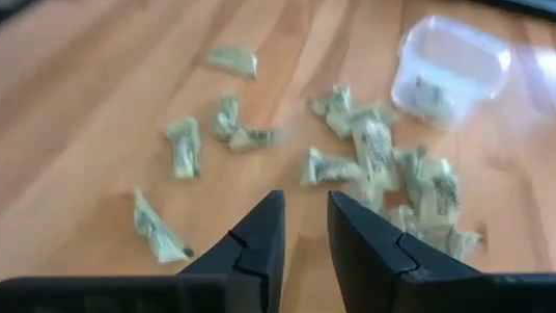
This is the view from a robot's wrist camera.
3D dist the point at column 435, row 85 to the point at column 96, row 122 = 27 cm
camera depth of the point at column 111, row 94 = 28 cm
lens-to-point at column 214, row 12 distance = 37 cm
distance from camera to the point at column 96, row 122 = 26 cm
